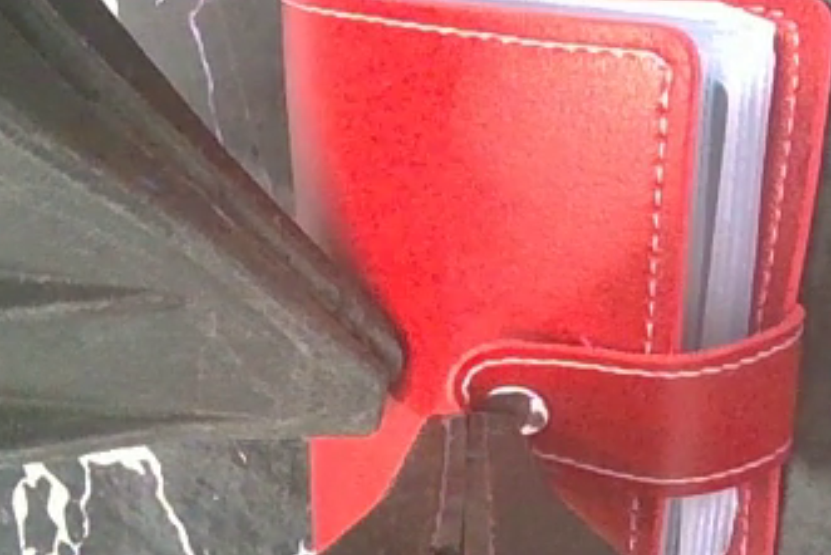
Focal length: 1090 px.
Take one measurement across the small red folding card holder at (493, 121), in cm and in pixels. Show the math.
True size ≈ 6.4 cm
Edges: (346, 259), (797, 290)
Size in pixels = √((797 - 346)² + (290 - 259)²) = 452 px
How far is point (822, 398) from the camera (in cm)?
15.9
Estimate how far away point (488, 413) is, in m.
0.15
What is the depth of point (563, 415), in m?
0.14
